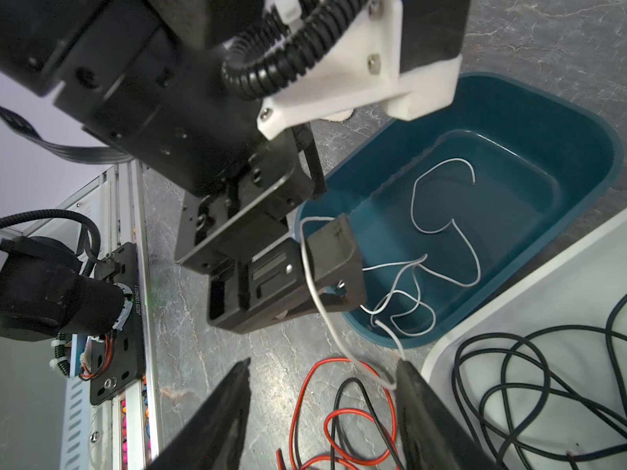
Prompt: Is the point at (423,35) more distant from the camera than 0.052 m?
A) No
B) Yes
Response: B

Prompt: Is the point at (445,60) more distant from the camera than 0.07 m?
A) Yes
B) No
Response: A

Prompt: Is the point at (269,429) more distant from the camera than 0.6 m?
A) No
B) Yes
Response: A

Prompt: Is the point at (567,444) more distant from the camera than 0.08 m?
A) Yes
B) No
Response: A

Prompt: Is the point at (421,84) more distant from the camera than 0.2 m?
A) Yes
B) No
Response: B

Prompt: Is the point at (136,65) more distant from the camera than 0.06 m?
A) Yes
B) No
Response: A

